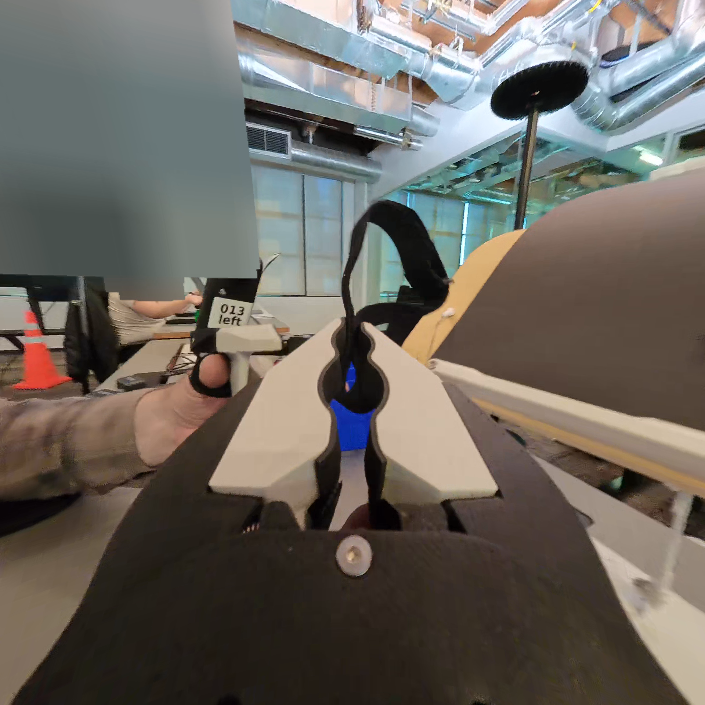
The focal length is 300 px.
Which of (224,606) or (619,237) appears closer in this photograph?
(224,606)

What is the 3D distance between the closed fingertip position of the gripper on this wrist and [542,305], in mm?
211

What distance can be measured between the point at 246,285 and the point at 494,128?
3655 millimetres

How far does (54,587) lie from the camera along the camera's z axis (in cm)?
24.8

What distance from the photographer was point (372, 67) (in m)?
2.564

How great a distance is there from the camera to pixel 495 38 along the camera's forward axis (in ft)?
8.652

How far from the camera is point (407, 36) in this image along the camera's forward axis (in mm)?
2250

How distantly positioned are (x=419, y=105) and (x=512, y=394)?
179.94 inches

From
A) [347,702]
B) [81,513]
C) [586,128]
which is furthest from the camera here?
[586,128]

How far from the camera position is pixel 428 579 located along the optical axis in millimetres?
47

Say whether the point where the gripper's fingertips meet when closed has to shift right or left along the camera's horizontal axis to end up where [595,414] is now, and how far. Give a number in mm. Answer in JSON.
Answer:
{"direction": "right", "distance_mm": 144}

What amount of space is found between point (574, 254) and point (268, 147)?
465.3cm

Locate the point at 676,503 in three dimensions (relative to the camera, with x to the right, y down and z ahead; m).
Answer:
(0.190, 0.088, 0.173)

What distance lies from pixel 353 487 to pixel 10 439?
348 mm

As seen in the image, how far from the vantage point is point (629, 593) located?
0.797ft

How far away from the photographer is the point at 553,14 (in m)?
2.100

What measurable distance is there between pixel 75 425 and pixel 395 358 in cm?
34.6

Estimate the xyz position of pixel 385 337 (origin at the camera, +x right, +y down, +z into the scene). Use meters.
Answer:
(0.013, -0.006, 0.117)

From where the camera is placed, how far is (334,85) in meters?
2.894

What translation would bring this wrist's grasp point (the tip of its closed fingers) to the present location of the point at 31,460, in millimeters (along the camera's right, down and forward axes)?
(-300, 116, 124)

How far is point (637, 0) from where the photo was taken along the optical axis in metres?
2.130

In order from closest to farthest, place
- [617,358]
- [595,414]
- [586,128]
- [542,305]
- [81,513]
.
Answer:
[595,414], [617,358], [542,305], [81,513], [586,128]

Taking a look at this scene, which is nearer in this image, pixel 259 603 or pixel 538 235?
pixel 259 603

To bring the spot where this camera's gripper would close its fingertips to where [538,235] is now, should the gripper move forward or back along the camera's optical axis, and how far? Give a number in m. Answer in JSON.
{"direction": "forward", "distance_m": 0.186}

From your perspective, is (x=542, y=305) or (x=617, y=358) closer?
(x=617, y=358)

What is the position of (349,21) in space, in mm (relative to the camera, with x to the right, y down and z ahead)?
(-26, -2477, 2214)

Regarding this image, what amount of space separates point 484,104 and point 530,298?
12.409 ft
